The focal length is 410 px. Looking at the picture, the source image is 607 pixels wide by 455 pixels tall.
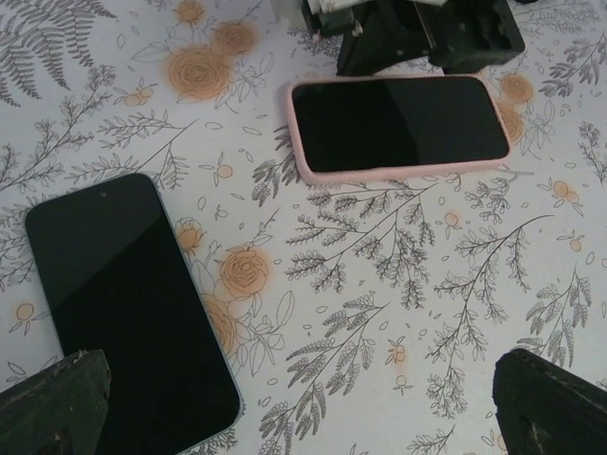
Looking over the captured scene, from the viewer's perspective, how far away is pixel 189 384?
0.200m

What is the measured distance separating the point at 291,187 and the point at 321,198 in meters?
0.020

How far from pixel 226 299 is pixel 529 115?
26.5cm

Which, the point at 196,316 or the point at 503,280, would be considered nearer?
the point at 196,316

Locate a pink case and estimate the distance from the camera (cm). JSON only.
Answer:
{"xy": [400, 123], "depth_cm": 28.1}

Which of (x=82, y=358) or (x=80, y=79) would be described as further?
(x=80, y=79)

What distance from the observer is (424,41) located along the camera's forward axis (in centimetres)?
22.0

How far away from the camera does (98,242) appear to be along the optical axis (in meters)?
0.215

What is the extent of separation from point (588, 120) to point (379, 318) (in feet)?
0.792

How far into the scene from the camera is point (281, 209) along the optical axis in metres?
0.251

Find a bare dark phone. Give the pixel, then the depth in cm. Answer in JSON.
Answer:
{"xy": [130, 303], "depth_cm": 20.8}

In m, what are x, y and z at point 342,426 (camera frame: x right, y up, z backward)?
(0.020, -0.103, -0.213)

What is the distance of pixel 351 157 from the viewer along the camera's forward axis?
0.265 m

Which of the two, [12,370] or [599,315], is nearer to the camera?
[12,370]

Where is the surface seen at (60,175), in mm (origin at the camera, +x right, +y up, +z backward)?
(-142, 30, -234)

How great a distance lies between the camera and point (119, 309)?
206 millimetres

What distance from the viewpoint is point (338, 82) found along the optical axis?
0.931ft

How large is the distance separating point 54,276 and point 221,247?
0.087 meters

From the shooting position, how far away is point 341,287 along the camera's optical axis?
0.240 meters
